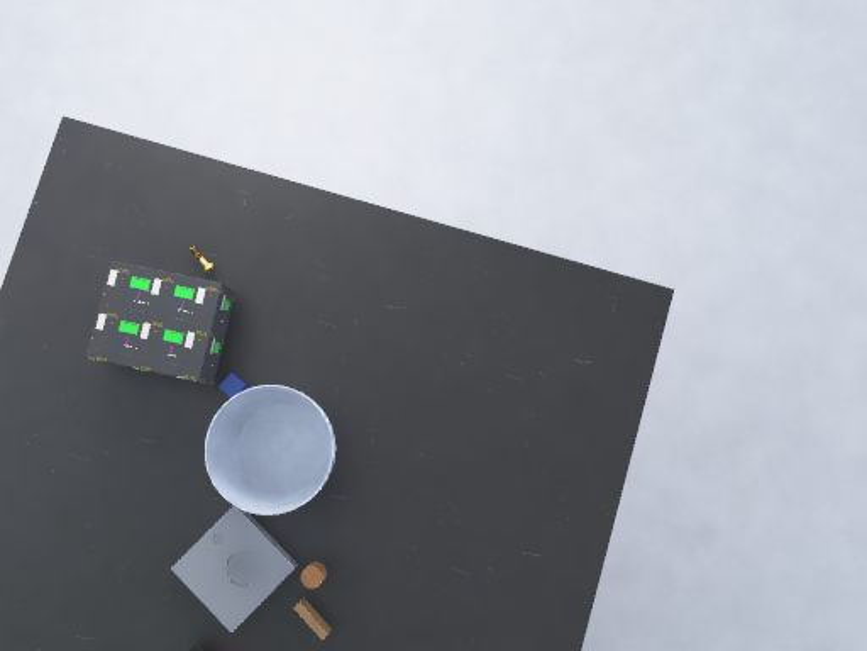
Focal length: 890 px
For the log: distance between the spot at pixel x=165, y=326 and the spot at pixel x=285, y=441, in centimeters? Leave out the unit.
21.2

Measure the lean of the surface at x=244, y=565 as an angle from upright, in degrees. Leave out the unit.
90

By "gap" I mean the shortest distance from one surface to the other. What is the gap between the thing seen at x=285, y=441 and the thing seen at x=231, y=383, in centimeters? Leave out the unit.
1.9

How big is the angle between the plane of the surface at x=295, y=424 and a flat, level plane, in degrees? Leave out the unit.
0

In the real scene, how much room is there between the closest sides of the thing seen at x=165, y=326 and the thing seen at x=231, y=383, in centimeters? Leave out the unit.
1.3

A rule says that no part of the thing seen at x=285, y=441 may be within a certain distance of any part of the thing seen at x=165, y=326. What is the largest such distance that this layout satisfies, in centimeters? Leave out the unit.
4.8

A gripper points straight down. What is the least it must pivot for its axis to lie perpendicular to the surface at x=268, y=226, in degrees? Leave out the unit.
0

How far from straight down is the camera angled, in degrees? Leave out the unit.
8

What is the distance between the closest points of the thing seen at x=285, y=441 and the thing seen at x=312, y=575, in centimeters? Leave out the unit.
7.7

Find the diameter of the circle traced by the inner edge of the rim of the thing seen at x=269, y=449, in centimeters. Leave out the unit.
15.0

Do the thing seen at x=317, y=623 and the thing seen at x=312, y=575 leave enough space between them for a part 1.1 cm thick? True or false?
true

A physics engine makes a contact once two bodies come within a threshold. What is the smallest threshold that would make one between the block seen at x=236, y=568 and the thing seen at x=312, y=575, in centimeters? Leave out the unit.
1.0

